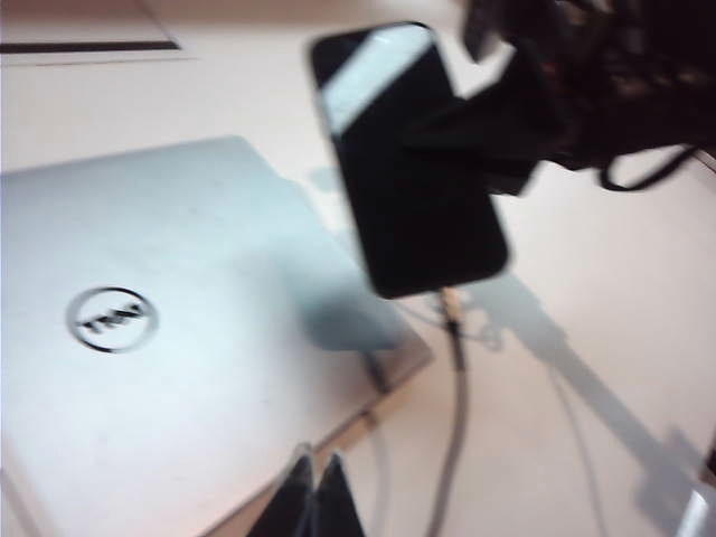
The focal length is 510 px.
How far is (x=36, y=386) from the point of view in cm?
23.0

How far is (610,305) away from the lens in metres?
0.509

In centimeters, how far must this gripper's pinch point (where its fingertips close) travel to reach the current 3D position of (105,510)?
16.6

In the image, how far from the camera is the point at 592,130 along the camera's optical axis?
278mm

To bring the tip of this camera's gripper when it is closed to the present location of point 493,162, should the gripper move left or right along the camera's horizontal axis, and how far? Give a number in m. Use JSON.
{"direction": "right", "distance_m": 0.083}

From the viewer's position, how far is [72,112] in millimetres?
376

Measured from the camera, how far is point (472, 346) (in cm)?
39.3

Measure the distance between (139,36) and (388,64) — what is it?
305 mm

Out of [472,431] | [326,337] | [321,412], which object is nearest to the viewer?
[321,412]

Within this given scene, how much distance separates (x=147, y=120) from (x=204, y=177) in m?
0.091

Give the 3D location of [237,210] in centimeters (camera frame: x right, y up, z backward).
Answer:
(-9.0, 4.1, -35.3)

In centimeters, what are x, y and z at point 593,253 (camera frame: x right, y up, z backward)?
(25.0, 1.8, -56.4)

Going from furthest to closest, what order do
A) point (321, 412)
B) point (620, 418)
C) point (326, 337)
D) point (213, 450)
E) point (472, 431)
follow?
point (620, 418) > point (472, 431) > point (326, 337) > point (321, 412) > point (213, 450)

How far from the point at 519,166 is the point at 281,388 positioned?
0.628 ft

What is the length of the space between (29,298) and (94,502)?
108 millimetres

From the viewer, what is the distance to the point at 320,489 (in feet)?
0.275

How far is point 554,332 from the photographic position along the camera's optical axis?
0.445 m

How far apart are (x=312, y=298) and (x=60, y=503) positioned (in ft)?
0.560

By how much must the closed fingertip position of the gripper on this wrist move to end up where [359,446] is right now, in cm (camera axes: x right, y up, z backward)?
(0.5, -6.7, -20.5)

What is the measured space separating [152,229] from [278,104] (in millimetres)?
232

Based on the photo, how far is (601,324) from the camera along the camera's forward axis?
48.3 cm

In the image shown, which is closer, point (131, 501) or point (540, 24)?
point (131, 501)

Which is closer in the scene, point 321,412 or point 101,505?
point 101,505

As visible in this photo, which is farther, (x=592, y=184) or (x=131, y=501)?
(x=592, y=184)

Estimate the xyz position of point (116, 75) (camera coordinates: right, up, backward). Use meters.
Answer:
(-0.208, 0.161, -0.423)

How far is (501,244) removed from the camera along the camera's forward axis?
0.890 ft

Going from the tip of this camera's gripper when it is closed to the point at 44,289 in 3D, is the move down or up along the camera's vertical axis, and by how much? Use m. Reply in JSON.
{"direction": "up", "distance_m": 0.028}
